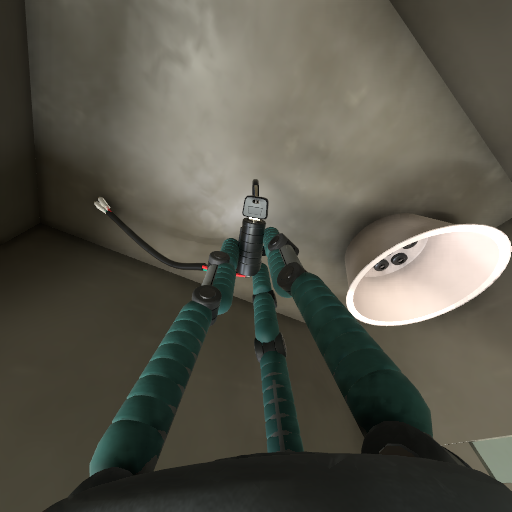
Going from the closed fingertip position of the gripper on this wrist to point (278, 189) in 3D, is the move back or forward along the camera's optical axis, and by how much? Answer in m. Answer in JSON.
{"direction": "forward", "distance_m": 0.088}

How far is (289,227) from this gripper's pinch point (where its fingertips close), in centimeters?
14.3

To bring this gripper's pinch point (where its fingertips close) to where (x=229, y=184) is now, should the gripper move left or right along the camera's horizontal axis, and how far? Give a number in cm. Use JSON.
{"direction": "left", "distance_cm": 3.3}

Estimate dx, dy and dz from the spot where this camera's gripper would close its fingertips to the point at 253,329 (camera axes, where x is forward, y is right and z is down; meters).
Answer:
(0.193, -0.003, 0.139)

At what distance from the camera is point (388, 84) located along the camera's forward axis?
0.627 feet

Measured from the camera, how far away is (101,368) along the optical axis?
209 millimetres

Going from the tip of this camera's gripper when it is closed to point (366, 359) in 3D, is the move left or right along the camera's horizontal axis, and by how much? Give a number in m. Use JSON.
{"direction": "right", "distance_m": 0.029}

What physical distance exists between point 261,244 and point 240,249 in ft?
0.060

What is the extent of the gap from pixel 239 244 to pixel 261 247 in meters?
0.019

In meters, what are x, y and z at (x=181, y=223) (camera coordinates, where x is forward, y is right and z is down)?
(0.284, -0.111, -0.049)

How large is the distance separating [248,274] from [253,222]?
4.5cm

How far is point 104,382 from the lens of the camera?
0.203 m

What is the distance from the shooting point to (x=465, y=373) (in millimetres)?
266

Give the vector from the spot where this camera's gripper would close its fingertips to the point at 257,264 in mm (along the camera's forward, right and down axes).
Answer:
(-2, 3, 7)

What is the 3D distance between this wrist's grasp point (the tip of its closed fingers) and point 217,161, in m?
0.141

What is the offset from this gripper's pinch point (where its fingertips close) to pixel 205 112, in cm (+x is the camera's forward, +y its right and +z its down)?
(3.5, -5.2, -15.3)

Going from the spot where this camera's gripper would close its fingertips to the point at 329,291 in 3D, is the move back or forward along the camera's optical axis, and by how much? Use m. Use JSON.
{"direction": "back", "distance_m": 0.092}

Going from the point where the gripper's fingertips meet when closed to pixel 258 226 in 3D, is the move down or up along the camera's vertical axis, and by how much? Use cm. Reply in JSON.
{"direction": "up", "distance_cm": 2.4}

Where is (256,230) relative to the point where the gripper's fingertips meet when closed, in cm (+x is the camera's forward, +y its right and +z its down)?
(-1.6, 0.2, -2.1)

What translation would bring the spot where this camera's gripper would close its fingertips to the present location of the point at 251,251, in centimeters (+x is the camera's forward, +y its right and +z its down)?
(-0.9, -0.2, -0.4)
